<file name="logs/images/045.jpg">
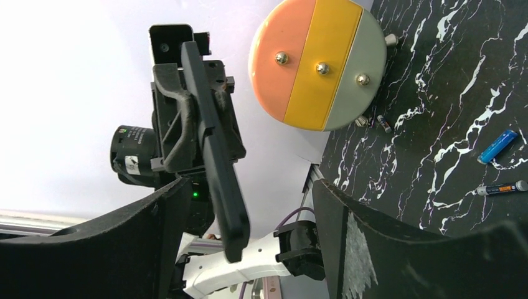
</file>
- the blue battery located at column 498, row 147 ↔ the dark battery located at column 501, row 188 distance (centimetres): 4
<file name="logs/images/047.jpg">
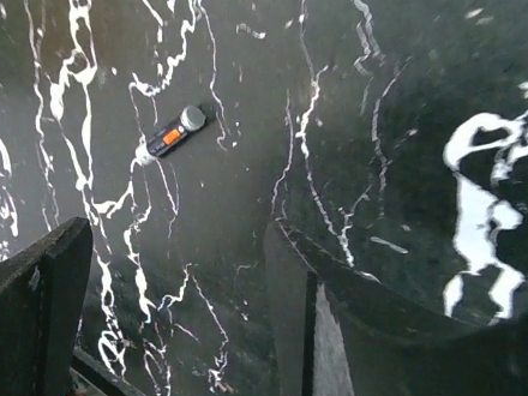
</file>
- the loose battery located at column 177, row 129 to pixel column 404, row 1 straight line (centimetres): 10
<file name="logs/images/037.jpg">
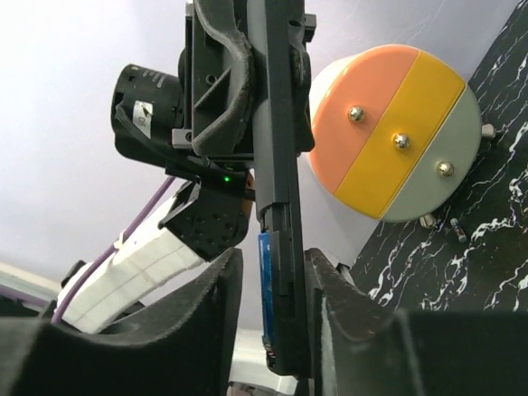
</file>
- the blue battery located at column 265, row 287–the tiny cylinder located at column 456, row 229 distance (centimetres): 47
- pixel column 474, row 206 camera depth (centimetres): 52
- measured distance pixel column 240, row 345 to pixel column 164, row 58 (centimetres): 47
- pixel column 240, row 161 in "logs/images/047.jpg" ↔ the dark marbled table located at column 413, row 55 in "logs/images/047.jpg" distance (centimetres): 8
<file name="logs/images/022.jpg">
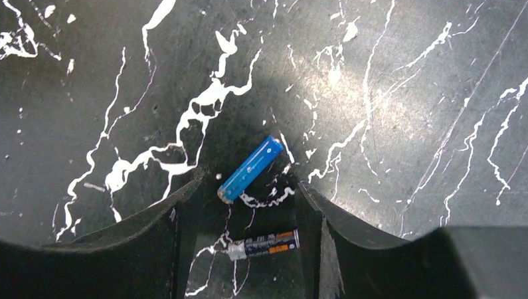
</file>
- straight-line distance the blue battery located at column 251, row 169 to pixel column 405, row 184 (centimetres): 8
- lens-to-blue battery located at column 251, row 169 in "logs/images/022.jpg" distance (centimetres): 15
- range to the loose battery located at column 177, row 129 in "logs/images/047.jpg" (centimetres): 22
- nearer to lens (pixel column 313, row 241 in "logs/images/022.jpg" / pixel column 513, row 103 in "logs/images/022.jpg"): pixel column 313, row 241 in "logs/images/022.jpg"
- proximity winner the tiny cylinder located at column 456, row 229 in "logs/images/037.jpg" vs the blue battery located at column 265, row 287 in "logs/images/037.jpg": blue battery
